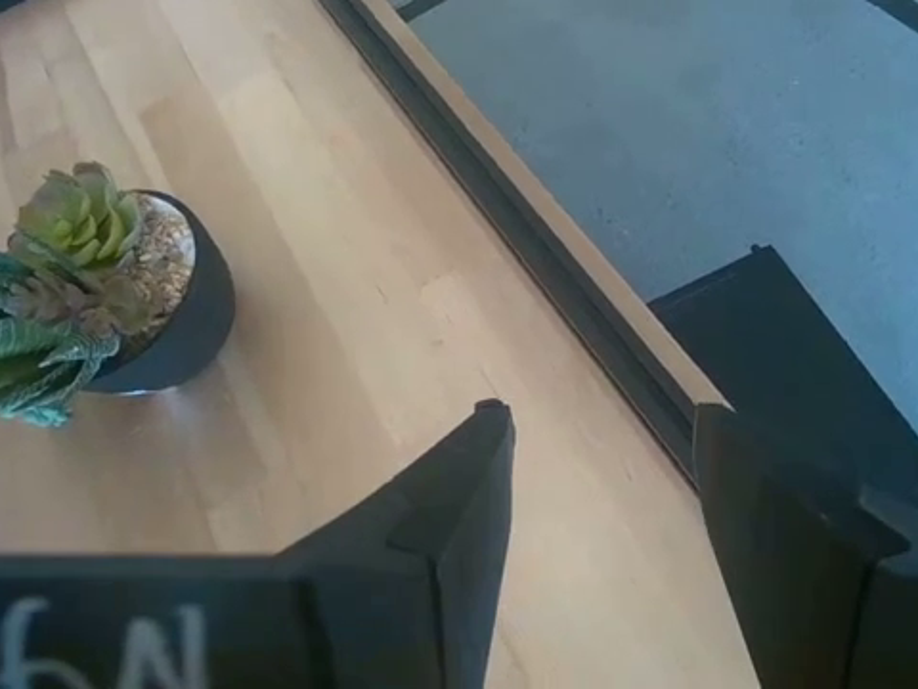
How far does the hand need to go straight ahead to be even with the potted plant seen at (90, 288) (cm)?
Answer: 15.3 centimetres
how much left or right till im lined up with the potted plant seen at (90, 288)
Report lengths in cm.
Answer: left: 19.8 centimetres
